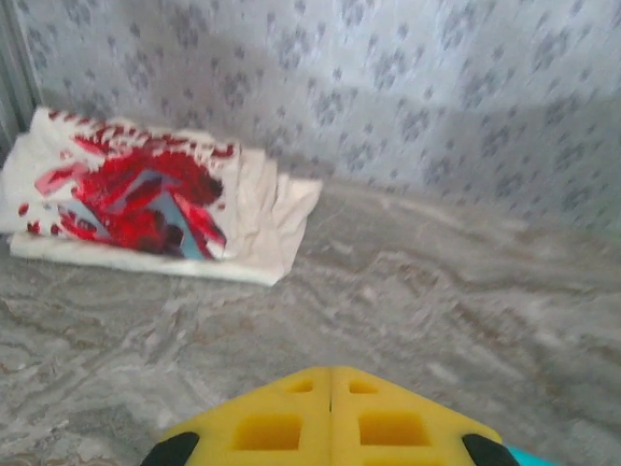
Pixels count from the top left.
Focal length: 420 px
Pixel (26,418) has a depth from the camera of thirty-two centimetres.
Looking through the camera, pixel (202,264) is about forty-three centimetres away.
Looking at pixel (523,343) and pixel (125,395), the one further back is pixel (523,343).
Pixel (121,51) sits forty-nine centimetres from the camera.
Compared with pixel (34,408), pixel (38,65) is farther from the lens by eighteen centimetres.
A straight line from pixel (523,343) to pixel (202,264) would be thirty-six centimetres long.
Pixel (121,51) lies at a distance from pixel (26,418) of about thirty-nine centimetres.
